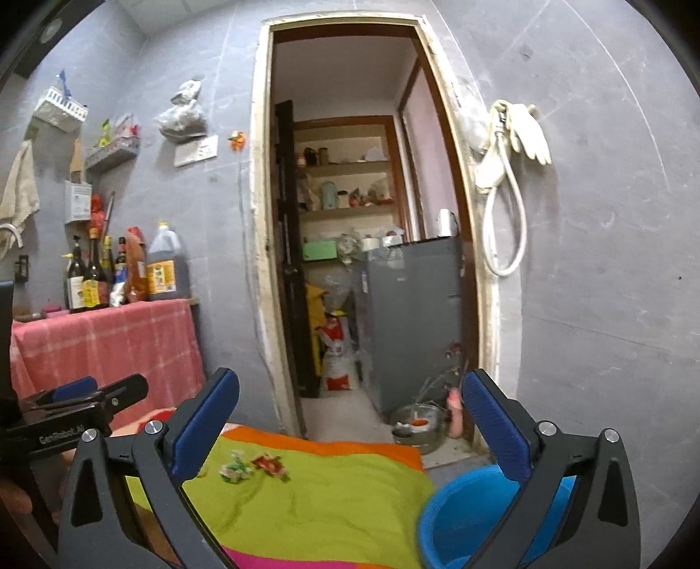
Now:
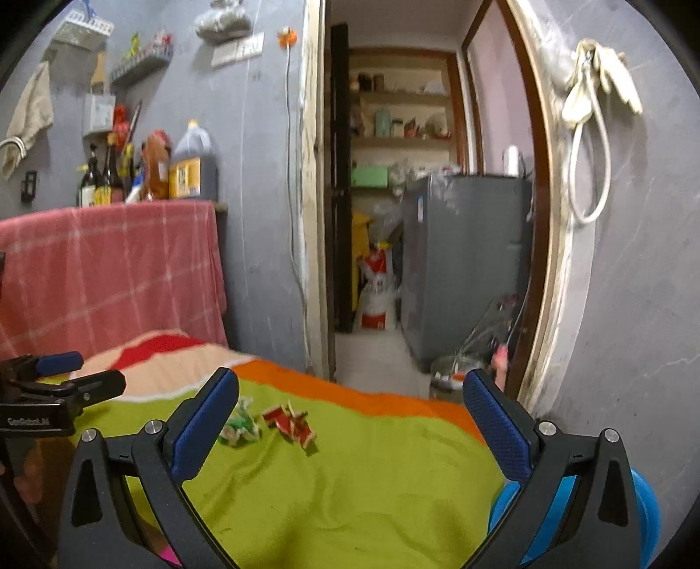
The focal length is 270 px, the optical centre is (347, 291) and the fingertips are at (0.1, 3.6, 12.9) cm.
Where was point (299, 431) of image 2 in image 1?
[276, 468]
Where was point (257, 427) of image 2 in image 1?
[249, 469]
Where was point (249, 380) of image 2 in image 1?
[237, 440]
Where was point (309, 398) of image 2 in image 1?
[281, 450]
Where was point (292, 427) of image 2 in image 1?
[272, 467]
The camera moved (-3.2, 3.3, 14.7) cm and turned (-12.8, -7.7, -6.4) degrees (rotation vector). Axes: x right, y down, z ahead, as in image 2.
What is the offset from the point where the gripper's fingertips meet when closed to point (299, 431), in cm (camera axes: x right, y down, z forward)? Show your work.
Same point in image 1: (276, 468)
Lens distortion: too large to triangulate
Estimated depth ≈ 22.9 cm
Right of the camera ≈ -4.6 cm
Down from the camera ≈ 13.3 cm
Offset = (right, down, depth) - fingertips = (-4.6, 13.3, 22.9) - (0.1, 3.6, 12.9) = (-4.7, 9.7, 10.0) cm
Would closing now pinch that exact spot? no
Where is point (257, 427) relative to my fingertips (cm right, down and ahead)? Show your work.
Same point in image 1: (249, 469)
Lens distortion: too large to triangulate
Estimated depth ≈ 23.4 cm
Right of the camera ≈ -8.9 cm
Down from the camera ≈ 13.5 cm
Offset = (right, down, depth) - fingertips = (-8.9, 13.5, 23.4) - (0.1, 3.6, 12.9) = (-9.0, 9.9, 10.5) cm
Would closing now pinch that exact spot? no
